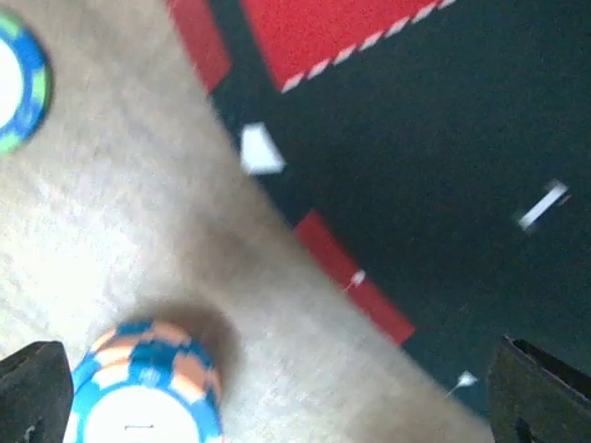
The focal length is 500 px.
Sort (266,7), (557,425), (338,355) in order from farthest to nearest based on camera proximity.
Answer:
1. (338,355)
2. (266,7)
3. (557,425)

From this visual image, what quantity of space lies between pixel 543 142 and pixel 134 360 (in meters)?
0.118

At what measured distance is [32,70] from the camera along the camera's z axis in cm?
12.7

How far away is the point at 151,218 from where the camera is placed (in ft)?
0.450

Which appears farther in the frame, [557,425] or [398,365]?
[398,365]

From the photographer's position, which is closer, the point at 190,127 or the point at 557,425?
the point at 557,425

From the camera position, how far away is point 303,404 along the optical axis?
0.148 meters

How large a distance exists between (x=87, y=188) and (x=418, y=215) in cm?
9.1

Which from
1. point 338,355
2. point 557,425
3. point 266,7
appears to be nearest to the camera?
point 557,425

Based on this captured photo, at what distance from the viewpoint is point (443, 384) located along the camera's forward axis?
144 millimetres

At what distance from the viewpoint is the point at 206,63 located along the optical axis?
0.417ft

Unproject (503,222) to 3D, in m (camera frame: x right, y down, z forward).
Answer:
(0.055, 0.000, 0.135)

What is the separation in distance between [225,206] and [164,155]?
2.2 cm

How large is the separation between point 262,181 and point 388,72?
4.4 cm

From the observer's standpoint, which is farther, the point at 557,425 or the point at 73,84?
the point at 73,84

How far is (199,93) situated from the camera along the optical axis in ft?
0.430

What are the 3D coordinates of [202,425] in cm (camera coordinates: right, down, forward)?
(-2.3, 5.0, 12.3)

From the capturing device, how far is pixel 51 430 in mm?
88

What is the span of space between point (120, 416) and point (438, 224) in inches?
3.72

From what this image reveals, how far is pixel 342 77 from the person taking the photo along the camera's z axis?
0.420 feet

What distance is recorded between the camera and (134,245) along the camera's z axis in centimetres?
13.9

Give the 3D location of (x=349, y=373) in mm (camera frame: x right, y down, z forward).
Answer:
(15, 43, 146)

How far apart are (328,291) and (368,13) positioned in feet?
0.246
